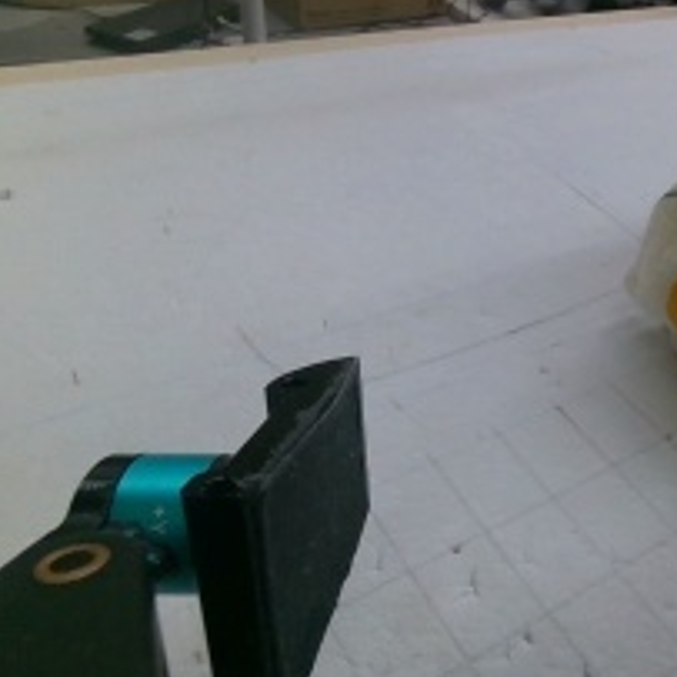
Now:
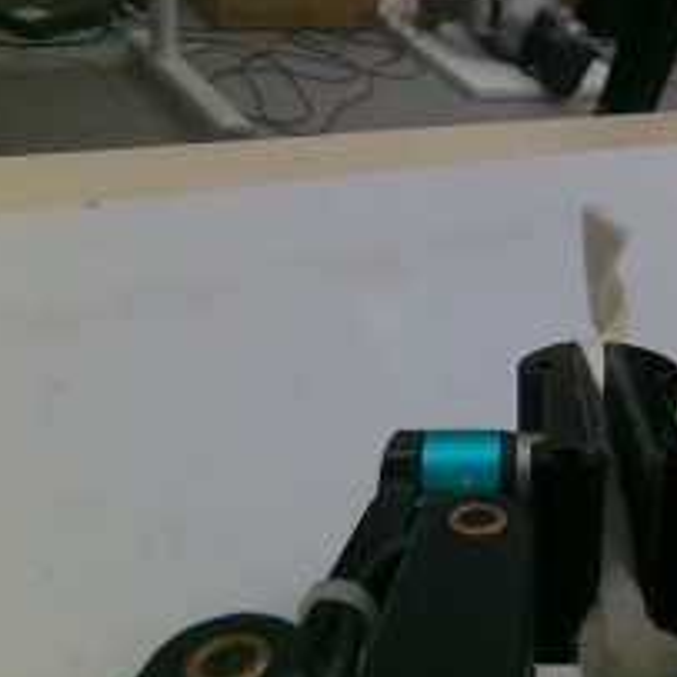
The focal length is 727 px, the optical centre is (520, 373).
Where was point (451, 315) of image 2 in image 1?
[539, 117]
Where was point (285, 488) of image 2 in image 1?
[426, 204]
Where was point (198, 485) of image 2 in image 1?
[365, 200]
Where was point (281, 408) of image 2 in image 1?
[416, 165]
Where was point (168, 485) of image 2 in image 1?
[345, 200]
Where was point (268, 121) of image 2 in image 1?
hidden
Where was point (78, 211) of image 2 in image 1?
[249, 64]
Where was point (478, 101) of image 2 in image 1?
hidden
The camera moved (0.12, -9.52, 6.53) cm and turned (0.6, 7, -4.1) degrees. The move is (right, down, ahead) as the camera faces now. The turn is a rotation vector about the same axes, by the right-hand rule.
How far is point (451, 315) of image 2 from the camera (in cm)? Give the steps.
Same point in image 1: (539, 117)
Lens distortion: small
With the camera's turn undone = (539, 117) rotated by (-0.6, -7, 4.1) degrees = (468, 124)
Shift in y = 124 − 315 = -191 px
Pixels from centre = 124 − 373 = -249 px
Depth = (focal length × move down − pixels from centre × move ahead) ÷ shift = (727 × (-9.52) − (-249) × 6.53) ÷ (-191) = (-6921.04 − (-1625.97)) ÷ (-191) = -5295.07 ÷ (-191) = 27.7 cm
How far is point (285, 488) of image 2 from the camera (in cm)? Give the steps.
Same point in image 1: (426, 204)
Lens distortion: small
With the camera's turn undone = (426, 204) rotated by (-0.6, -7, 4.1) degrees = (347, 199)
Shift in y = 199 − 488 = -289 px
Pixels from centre = 199 − 373 = -174 px
Depth = (focal length × move down − pixels from centre × move ahead) ÷ shift = (727 × (-9.52) − (-174) × 6.53) ÷ (-289) = (-6921.04 − (-1136.22)) ÷ (-289) = -5784.82 ÷ (-289) = 20.0 cm
